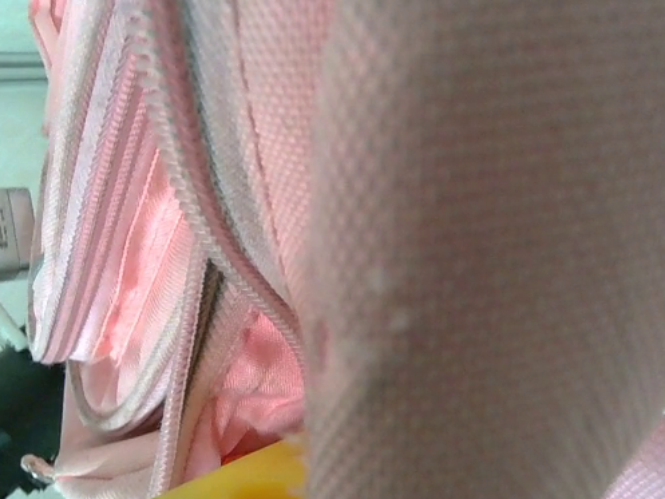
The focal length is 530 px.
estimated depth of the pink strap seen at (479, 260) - 5.3 cm.
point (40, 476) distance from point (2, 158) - 57.6 cm.
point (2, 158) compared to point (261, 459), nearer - Point (261, 459).
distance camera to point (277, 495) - 7.0 cm.
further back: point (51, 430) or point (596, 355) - Point (51, 430).
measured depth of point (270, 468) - 7.4 cm.
